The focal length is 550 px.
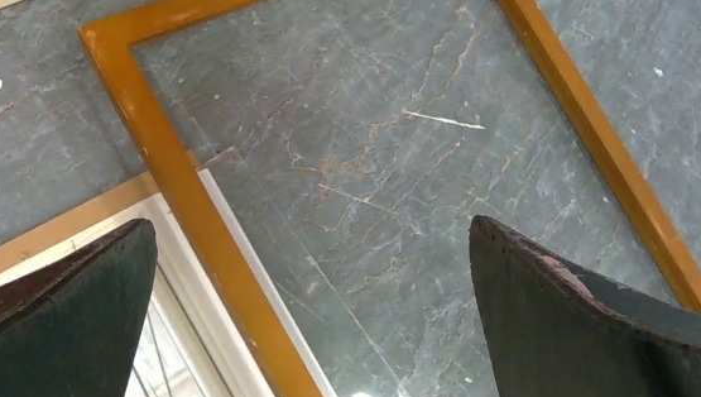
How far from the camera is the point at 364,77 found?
0.405 metres

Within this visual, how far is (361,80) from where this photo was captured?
40.5cm

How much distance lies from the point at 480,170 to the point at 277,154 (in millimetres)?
159

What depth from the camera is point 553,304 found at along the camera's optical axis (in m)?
0.100

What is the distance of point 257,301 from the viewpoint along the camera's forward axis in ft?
1.114

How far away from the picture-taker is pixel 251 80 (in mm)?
376

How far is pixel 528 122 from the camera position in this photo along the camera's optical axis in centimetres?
44.9

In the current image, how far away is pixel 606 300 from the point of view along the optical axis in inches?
3.63

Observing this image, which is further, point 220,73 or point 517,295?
point 220,73

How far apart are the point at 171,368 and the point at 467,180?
0.246 m

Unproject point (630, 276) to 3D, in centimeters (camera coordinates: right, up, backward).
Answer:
(22.4, -6.2, -45.6)

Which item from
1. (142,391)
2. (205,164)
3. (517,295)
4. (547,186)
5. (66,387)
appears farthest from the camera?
(547,186)

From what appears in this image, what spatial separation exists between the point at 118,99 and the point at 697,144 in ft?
1.612

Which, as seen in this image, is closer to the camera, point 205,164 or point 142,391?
point 142,391

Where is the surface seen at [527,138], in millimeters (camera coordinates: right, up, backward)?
(141, 49, -445)

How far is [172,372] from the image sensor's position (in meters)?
0.325

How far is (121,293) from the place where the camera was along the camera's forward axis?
0.398ft

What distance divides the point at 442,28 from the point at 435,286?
203 millimetres

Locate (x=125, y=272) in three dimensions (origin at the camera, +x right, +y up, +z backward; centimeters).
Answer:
(-5.2, -1.7, -12.3)

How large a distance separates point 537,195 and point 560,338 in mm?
359

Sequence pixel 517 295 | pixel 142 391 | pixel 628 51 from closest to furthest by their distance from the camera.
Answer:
pixel 517 295 → pixel 142 391 → pixel 628 51

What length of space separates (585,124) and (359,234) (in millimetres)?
222

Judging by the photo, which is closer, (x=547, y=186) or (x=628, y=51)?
(x=547, y=186)
